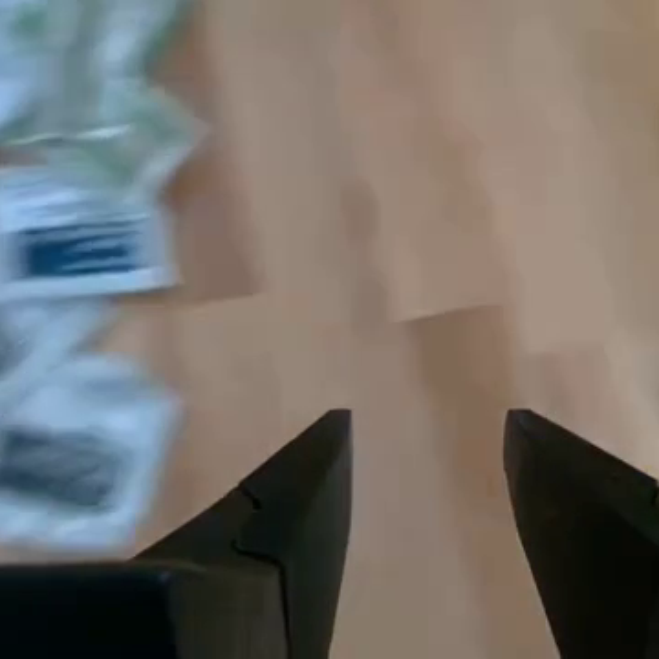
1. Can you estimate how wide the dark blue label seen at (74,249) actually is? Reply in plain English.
Looks like 0.6 inches.
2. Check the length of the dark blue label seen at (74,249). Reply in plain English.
around 1.4 inches
